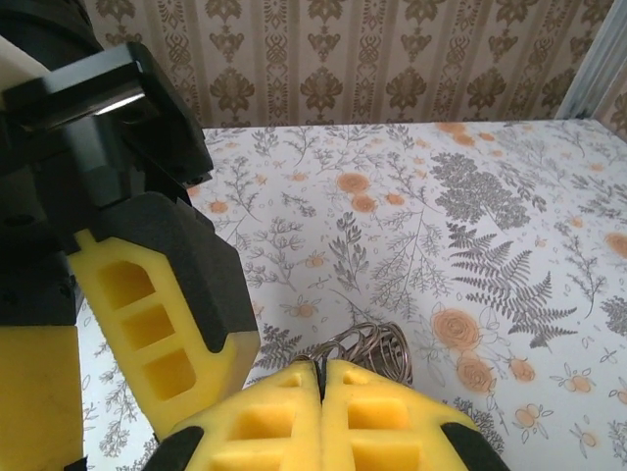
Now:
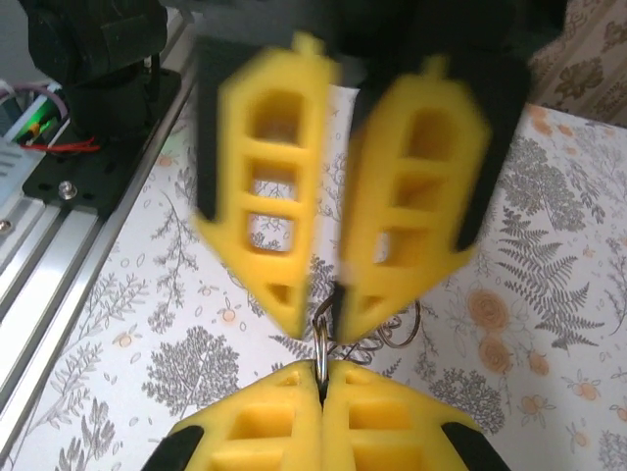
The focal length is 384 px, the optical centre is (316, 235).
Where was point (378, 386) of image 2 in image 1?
on the gripper
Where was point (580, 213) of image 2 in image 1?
[522, 207]
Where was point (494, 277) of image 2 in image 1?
[454, 294]
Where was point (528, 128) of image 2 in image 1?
[451, 143]
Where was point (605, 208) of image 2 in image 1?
[544, 196]
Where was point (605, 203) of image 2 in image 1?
[543, 191]
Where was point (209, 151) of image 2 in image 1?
moved
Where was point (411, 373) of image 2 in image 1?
hidden
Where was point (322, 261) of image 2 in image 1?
[276, 328]
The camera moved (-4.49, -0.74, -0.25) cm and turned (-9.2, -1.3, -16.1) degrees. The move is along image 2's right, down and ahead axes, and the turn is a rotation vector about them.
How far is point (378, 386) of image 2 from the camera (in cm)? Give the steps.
Same point in image 1: it moves with the camera, so can't triangulate
Depth by eye ≈ 7.5 cm
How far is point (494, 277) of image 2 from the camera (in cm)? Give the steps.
Same point in image 1: (454, 294)
Lens distortion: small
Without the rotation = (454, 294) rotated by (9.2, 1.3, 16.1) degrees = (448, 270)
Disparity in x = 448 - 494 = -46 px
Pixels from centre = 448 - 316 = 132 px
Depth = (focal length × move right - pixels from centre × move ahead) / disparity = (384 × (-4.49) - 132 × (-0.25)) / (-46) = (-1724.16 - (-33)) / (-46) = -1691.16 / (-46) = 36.8 cm
